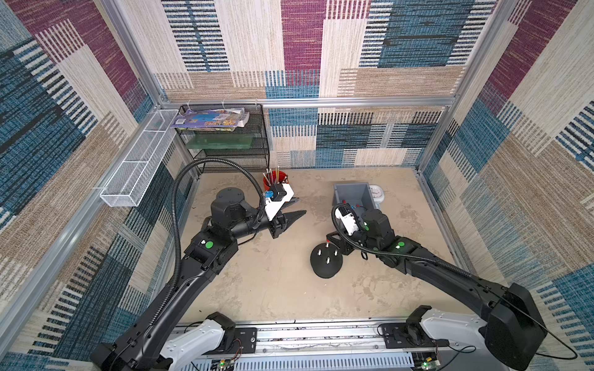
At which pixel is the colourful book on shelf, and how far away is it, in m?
(228, 119), 0.831 m
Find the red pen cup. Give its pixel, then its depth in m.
(274, 178), 1.022 m
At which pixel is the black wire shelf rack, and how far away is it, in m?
(239, 148), 0.957 m
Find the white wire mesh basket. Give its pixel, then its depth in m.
(123, 189), 0.705 m
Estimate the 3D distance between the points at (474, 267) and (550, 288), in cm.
27.9
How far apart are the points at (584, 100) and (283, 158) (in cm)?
100.7
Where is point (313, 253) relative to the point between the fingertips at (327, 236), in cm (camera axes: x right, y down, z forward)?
-4.2, 7.3, 6.7
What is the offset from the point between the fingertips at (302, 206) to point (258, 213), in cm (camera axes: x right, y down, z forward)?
-10.4, 1.2, -6.9
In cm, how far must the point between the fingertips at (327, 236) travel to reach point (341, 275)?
19.3
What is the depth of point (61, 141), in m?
0.564
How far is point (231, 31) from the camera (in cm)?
76.4
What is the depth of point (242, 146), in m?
0.956
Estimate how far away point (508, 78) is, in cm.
73.6
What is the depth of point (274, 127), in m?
1.080
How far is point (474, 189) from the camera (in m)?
0.899
